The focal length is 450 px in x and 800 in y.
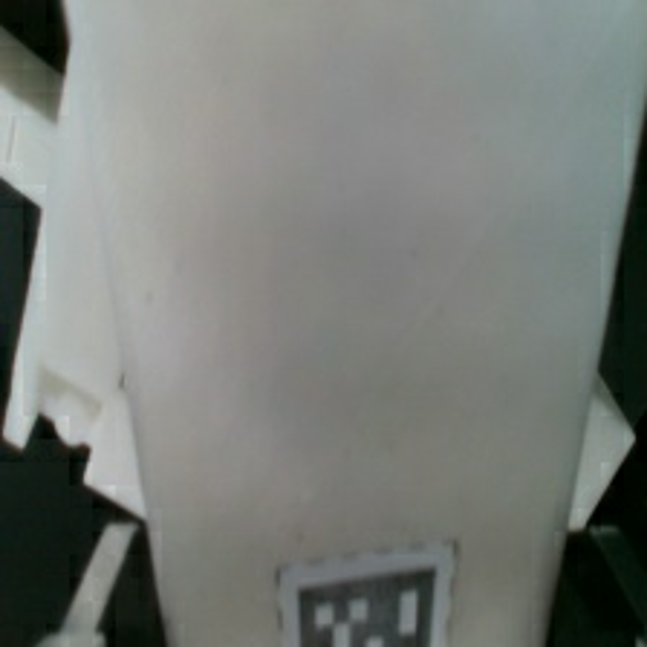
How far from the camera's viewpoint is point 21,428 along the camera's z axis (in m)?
0.091

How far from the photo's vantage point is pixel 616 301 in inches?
10.19

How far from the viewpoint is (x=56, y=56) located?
0.189 metres

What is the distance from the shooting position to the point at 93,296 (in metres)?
0.090

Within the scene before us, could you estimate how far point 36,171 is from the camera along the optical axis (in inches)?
6.86

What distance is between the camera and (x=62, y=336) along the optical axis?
0.090 metres

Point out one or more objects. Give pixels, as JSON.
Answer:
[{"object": "broad white panel", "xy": [319, 290]}]
